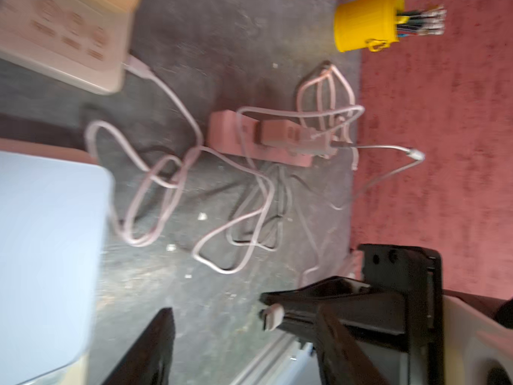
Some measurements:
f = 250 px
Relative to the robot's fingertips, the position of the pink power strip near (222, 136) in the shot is higher.
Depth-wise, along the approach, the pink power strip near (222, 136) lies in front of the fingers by 19.8 centimetres.
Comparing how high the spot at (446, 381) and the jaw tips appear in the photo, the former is lower.
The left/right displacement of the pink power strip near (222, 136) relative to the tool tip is 2.2 centimetres to the left.
